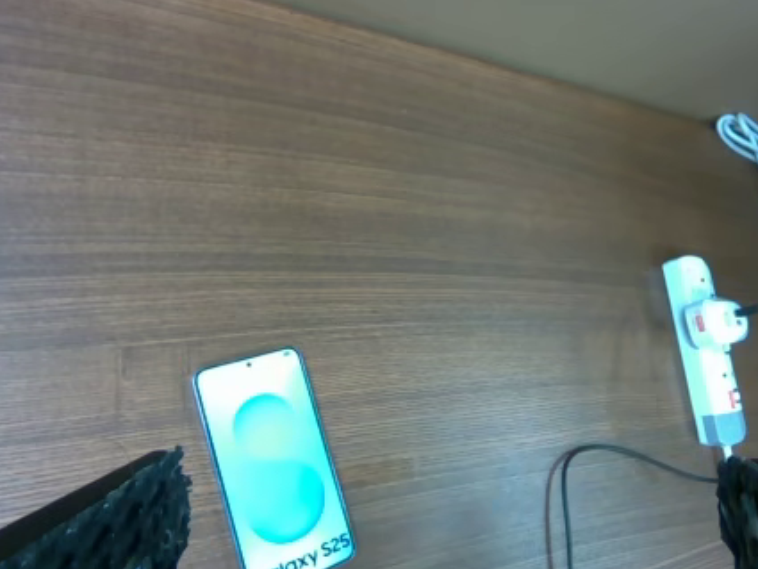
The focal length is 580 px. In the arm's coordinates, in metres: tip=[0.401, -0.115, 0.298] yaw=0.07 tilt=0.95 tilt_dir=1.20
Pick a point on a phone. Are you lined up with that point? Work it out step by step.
Phone: pixel (288, 512)
Where the gripper would land if lowered vertically: (191, 494)
Gap right in the image: about 0.058 m
Gap up in the image: about -0.009 m
Image right, in the arm's axes = (cos(yaw), sin(yaw)) = (cos(0.07), sin(0.07)) = (0.998, 0.070)
Image up, in the arm's axes = (-sin(yaw), cos(yaw)) = (-0.070, 0.998)
Move = gap right * image right + gap up * image up = 0.058 * (0.998, 0.070) + (-0.009) * (-0.070, 0.998) = (0.059, -0.005) m
Goal = tip + move = (0.401, -0.115) + (0.059, -0.005) = (0.460, -0.120) m
Length of the move = sqrt(0.059^2 + (-0.005)^2) = 0.059 m
Lined up (within 0.02 m)? 0.059 >= 0.02, so no
